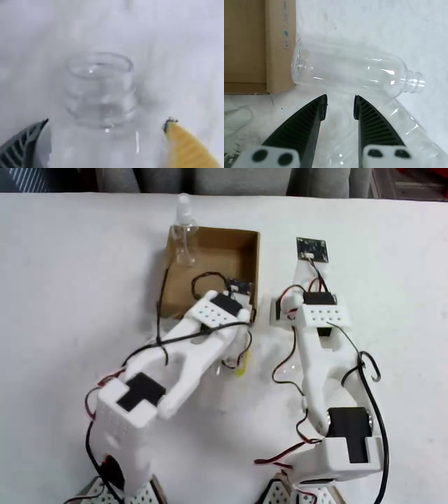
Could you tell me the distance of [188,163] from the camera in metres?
0.116

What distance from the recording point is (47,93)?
0.132m

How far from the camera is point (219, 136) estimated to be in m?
0.138

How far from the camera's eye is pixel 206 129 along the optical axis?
0.136 metres

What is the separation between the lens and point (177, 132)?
0.424 ft
